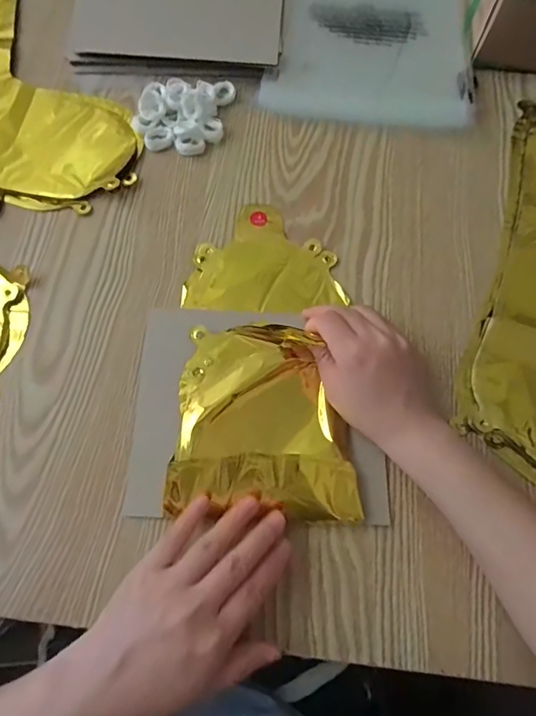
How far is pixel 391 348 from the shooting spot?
322 millimetres

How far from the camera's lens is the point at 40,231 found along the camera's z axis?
40.2 centimetres

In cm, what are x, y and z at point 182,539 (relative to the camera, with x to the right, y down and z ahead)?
(-5.6, 11.8, 29.5)

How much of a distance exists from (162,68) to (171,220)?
0.19 metres

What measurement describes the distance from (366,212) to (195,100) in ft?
0.65

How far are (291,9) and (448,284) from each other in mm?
349

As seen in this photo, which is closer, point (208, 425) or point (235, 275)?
point (208, 425)

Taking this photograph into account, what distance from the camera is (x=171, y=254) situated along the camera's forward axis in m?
0.40

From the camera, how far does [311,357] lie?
0.36 meters

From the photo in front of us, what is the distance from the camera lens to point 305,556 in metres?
0.33

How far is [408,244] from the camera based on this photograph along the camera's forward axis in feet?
1.34

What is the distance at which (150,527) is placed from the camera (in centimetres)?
32.5

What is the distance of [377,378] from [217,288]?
157 mm

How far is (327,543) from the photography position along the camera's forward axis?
1.079 ft

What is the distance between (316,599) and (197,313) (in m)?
0.23

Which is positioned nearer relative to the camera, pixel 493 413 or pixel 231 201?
pixel 493 413

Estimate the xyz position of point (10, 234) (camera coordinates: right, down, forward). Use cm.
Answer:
(-23.0, -11.0, 39.8)

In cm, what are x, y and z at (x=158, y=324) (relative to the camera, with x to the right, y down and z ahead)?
(-9.1, -2.8, 37.2)

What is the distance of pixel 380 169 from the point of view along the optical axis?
43.3 centimetres

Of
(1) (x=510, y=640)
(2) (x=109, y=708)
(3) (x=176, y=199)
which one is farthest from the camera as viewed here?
(3) (x=176, y=199)

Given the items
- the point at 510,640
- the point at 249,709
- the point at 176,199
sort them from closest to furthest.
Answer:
the point at 510,640 < the point at 249,709 < the point at 176,199

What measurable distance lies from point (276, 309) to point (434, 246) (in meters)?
0.16

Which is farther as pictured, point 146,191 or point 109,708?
point 146,191
